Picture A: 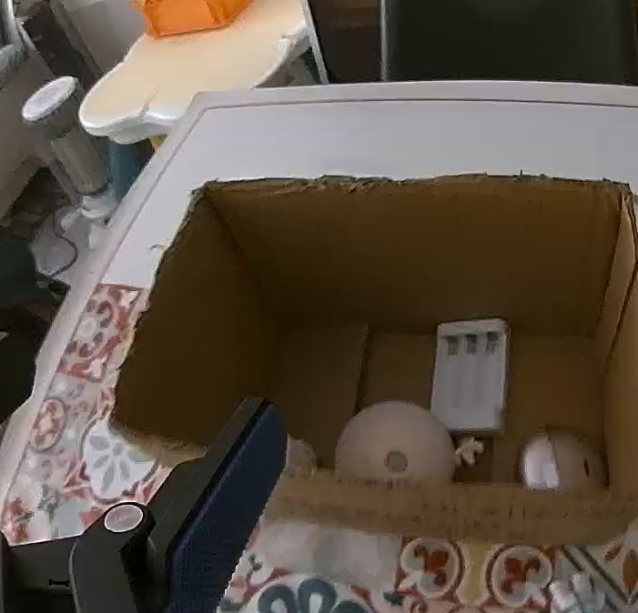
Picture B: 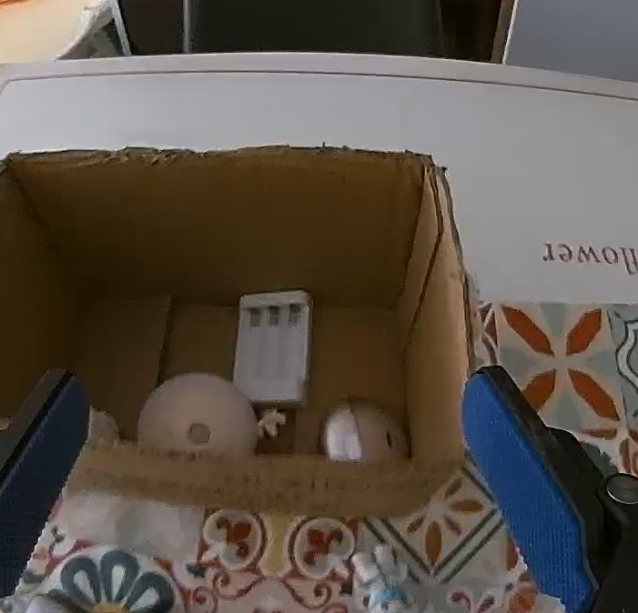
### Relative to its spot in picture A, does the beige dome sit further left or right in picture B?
left

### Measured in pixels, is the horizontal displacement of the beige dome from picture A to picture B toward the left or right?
left

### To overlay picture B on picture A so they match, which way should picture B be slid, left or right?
right

